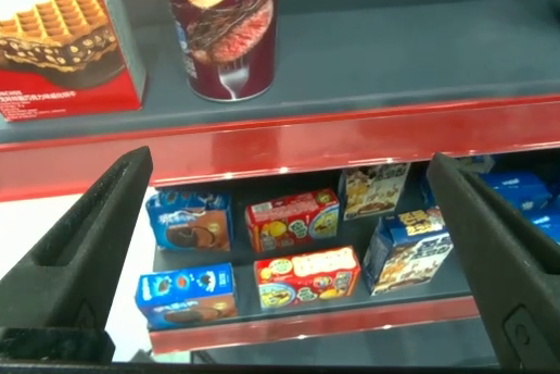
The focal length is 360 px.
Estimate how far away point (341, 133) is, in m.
0.224
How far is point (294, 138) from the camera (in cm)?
22.3
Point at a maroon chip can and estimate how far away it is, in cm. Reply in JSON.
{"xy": [224, 11], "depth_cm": 18.7}
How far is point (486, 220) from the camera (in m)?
0.095
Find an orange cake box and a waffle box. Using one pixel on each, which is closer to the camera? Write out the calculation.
Orange cake box: at (306, 277), depth ≈ 45.5 cm
Waffle box: at (38, 37), depth ≈ 18.1 cm
Depths: 18.1 < 45.5
Closer: waffle box
